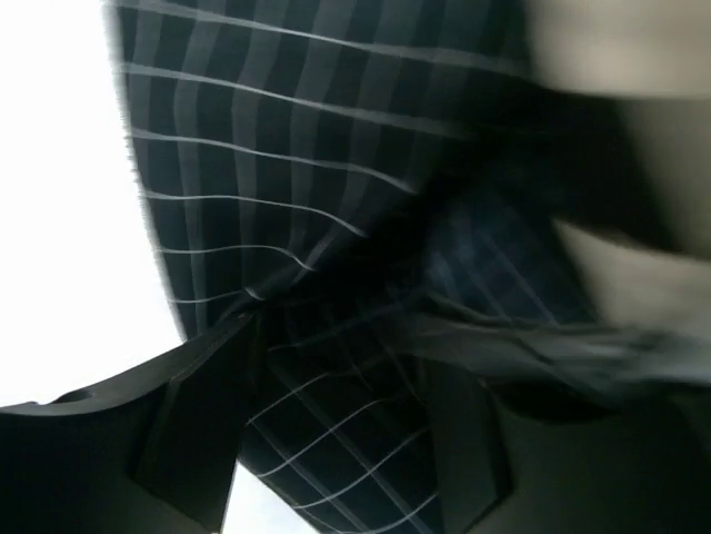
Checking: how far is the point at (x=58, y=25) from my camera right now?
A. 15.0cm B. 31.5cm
A.
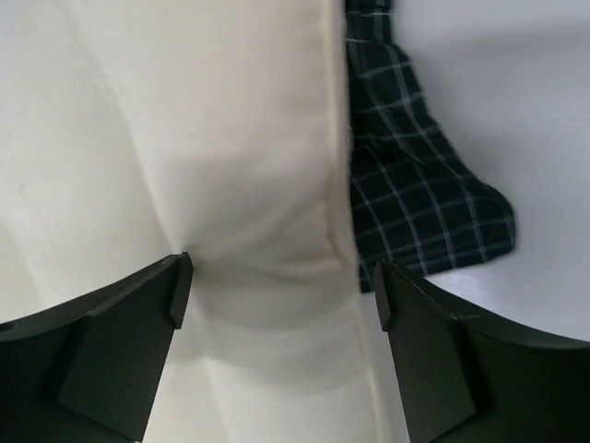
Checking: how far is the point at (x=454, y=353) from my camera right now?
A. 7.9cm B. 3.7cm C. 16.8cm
A.
